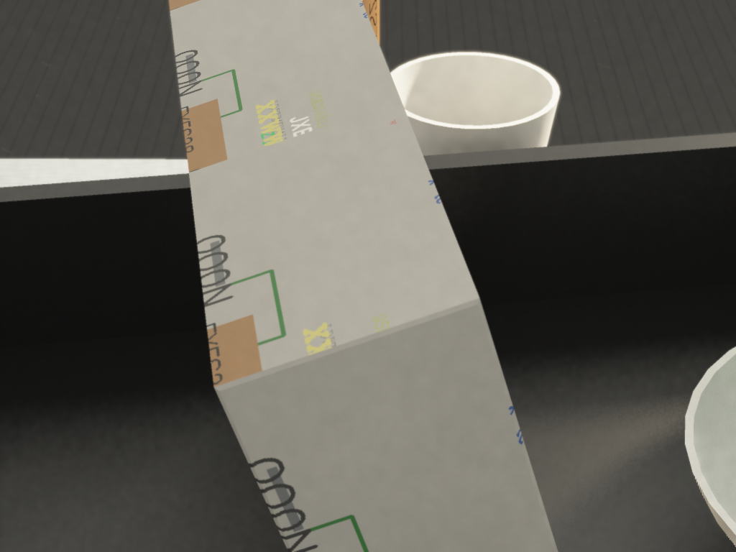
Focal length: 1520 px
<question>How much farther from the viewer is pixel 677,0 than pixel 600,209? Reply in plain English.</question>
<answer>The offset in depth of pixel 677,0 relative to pixel 600,209 is 246.4 cm.</answer>
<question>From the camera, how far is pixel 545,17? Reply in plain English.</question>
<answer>Pixel 545,17 is at a depth of 306.1 cm.</answer>
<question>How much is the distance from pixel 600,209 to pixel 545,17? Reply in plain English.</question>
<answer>A string stretched from pixel 600,209 to pixel 545,17 would measure 245.2 cm.</answer>
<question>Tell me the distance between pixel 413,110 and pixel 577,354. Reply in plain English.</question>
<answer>As the crow flies, pixel 413,110 to pixel 577,354 is 15.6 cm.</answer>
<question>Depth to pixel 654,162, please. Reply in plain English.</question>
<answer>The camera is separated from pixel 654,162 by 66.3 cm.</answer>
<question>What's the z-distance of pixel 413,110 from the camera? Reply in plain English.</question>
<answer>The camera's distance to pixel 413,110 comes out to 73.8 cm.</answer>
